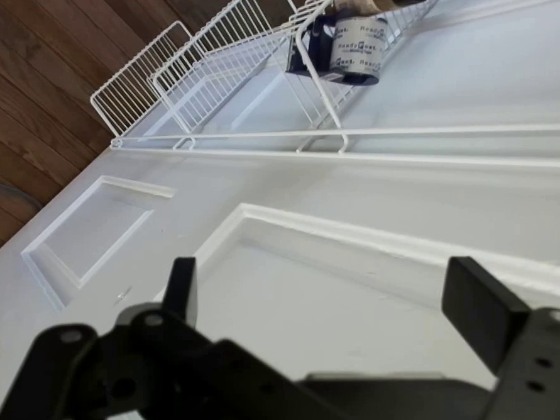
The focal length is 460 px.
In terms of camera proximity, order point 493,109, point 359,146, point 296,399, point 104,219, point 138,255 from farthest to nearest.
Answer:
1. point 104,219
2. point 138,255
3. point 359,146
4. point 493,109
5. point 296,399

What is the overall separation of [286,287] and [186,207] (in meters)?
0.26

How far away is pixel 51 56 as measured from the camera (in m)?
0.99

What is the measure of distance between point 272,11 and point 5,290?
99.4 cm

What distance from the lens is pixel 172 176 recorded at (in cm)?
70.0

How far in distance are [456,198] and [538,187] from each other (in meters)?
0.05

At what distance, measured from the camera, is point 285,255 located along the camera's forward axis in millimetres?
407

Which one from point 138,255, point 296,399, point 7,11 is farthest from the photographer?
point 7,11

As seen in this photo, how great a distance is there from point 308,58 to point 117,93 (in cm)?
78.5

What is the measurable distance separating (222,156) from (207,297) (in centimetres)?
27.1

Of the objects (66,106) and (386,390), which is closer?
(386,390)

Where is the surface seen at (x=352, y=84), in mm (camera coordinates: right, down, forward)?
(75, -132, 498)

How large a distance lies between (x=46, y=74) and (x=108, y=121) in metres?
0.16

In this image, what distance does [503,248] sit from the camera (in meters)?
0.29

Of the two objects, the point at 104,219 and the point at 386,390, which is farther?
the point at 104,219

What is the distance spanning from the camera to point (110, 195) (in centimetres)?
81.8

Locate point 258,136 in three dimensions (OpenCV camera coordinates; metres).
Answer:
(-0.028, -0.092, 0.574)

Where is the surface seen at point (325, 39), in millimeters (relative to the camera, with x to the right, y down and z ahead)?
(42, -162, 446)

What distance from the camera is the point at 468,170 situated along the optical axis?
0.36m

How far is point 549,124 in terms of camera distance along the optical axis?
0.35 metres

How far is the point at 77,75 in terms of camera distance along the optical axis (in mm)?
1031

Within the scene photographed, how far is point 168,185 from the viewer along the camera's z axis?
0.69 m
